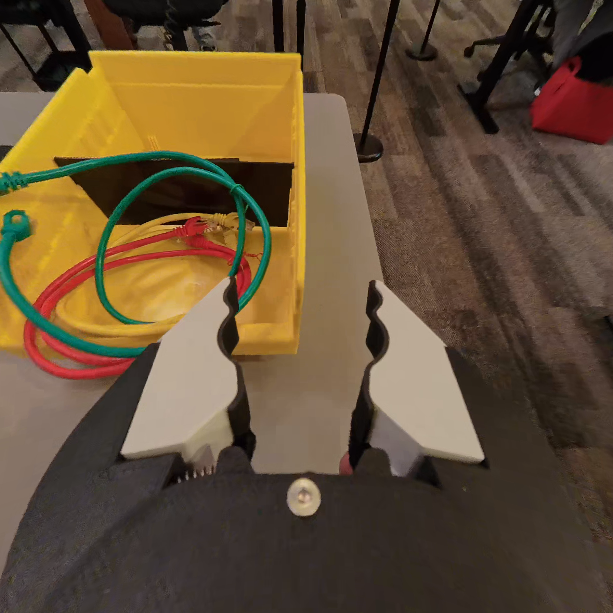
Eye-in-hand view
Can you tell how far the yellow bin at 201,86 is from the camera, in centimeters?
about 29.7 cm

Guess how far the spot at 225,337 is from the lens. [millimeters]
about 97 mm

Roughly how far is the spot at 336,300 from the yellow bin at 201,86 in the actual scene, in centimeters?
about 27.3 cm

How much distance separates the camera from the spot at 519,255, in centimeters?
about 125.1 cm

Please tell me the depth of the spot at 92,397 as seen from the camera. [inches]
about 8.5 in

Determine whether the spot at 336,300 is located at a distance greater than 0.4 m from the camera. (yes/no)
no

